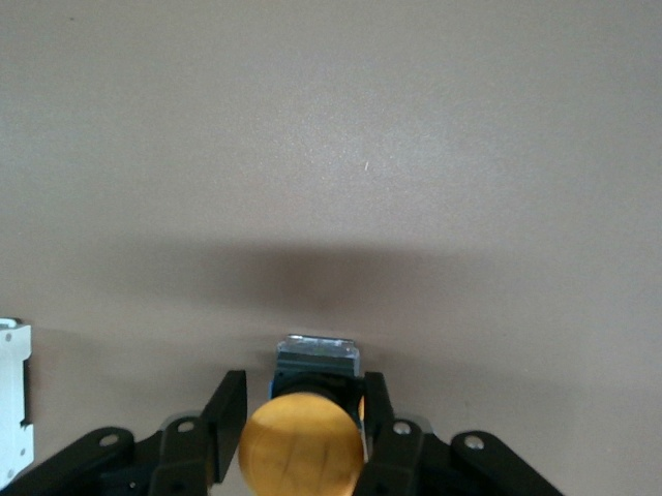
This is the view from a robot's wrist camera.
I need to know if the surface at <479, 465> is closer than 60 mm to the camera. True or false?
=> False.
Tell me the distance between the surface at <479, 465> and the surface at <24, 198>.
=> 224 mm.
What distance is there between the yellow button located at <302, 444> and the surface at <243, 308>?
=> 89 mm.
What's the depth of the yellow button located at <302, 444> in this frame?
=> 119 mm.
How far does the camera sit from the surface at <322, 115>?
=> 186 mm.
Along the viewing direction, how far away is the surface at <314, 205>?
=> 189 mm.
